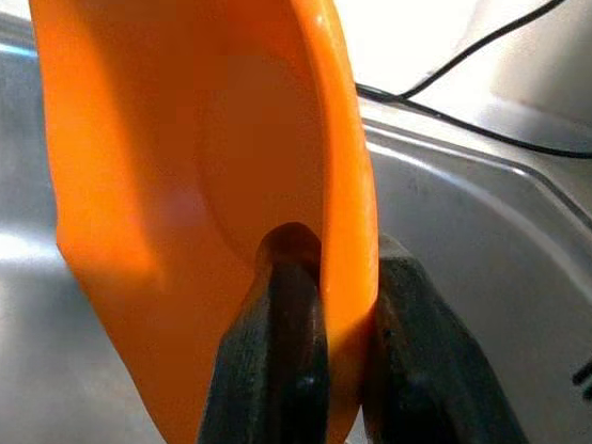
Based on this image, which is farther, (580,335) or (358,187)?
(580,335)

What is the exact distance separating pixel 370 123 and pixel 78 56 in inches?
8.32

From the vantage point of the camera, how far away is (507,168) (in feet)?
1.092

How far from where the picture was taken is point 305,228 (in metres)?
0.093

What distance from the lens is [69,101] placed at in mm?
191

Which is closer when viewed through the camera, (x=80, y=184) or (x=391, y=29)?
(x=80, y=184)

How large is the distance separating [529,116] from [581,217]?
145mm

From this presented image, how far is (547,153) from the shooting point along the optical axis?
0.385 metres

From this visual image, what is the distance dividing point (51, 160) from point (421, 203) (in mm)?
240

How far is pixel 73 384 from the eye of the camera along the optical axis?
0.290 m

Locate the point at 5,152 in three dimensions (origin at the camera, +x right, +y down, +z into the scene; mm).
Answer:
(-202, -49, 292)

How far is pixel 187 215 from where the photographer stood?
193 millimetres

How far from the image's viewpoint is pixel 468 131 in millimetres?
377

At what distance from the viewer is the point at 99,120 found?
0.636 feet

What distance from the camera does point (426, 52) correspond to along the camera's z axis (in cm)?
37.7

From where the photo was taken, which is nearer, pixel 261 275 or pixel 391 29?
pixel 261 275

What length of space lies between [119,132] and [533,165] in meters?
0.320

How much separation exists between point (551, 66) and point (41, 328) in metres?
0.478

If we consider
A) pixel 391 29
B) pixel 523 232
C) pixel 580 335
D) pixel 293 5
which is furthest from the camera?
pixel 391 29

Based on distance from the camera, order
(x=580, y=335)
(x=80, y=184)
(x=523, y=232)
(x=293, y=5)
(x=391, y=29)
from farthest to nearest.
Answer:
(x=391, y=29), (x=523, y=232), (x=580, y=335), (x=80, y=184), (x=293, y=5)

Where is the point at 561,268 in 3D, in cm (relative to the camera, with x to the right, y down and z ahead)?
(15.7, 2.7, 25.4)

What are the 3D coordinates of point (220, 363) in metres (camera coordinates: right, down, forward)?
(-0.011, 0.020, 0.062)

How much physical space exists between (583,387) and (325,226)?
23.5 cm
